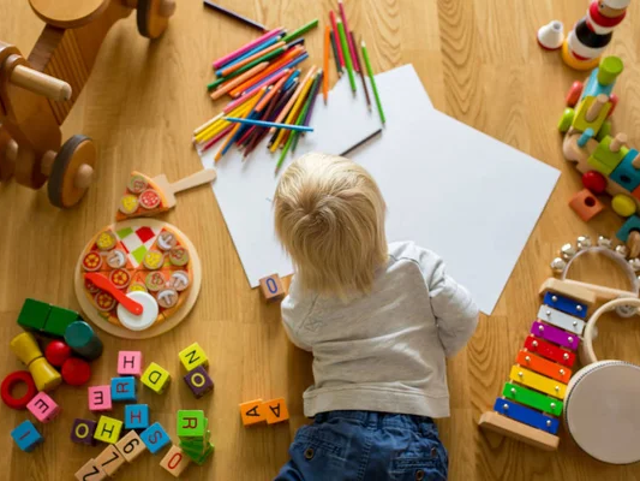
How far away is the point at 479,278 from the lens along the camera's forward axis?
1217 mm

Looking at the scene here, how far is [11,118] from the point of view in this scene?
1.09 meters

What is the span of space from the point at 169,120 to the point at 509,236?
66 cm

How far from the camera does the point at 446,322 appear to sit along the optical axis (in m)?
1.04

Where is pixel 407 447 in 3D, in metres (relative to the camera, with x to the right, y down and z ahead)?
(0.12, 0.29, 0.98)

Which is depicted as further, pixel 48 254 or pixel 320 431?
pixel 48 254

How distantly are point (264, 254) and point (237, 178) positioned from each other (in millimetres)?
154

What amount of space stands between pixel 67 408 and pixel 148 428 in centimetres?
14

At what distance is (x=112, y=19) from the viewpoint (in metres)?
1.29

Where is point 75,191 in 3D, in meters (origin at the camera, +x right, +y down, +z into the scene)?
(-0.43, -0.09, 1.23)

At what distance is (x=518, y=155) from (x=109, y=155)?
756mm

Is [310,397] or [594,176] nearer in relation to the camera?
[310,397]

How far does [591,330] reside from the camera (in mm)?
1153

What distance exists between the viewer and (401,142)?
1.29 m

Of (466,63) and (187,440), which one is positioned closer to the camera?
(187,440)

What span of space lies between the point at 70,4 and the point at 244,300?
565 millimetres

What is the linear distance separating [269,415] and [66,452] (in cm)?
33

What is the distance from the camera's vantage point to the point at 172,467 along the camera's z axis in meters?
1.09

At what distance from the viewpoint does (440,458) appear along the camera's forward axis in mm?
1012

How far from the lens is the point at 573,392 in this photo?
1075 millimetres

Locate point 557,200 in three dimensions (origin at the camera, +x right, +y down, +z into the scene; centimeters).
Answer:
(43, -7, 127)
